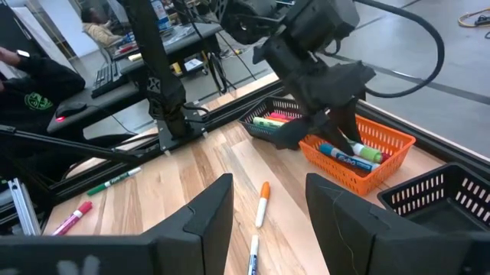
**Would swinging the camera left bring the orange basket at (381,137) closer to the middle of the image?
1: no
2: yes**
1

**To put the orange basket at (381,137) at the image centre by sliding the object itself, should it move right or left?
1: left
2: right**
1

